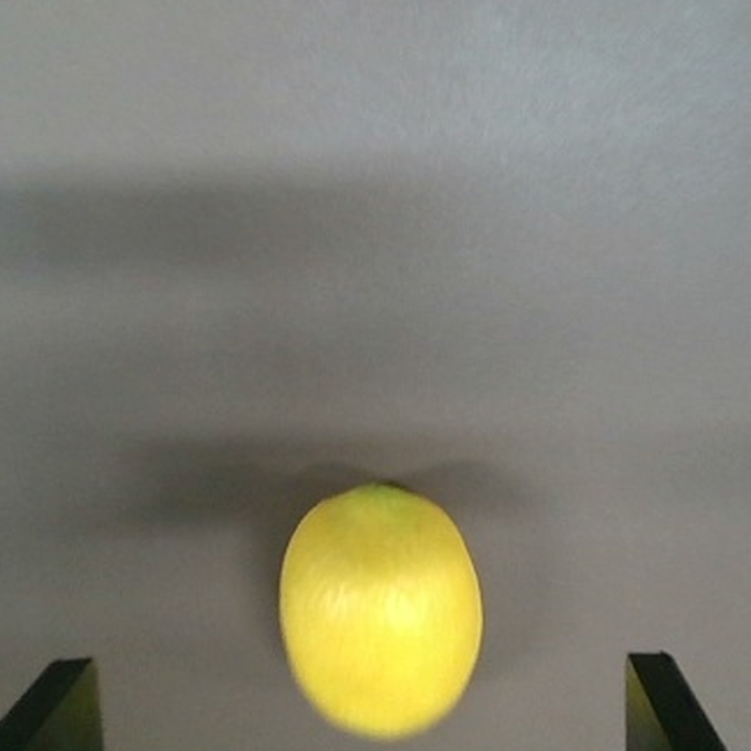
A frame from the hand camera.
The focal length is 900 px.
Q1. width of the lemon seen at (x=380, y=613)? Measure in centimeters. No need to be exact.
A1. approximately 7 cm

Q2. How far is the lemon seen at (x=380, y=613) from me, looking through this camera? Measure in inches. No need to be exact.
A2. approximately 11 in

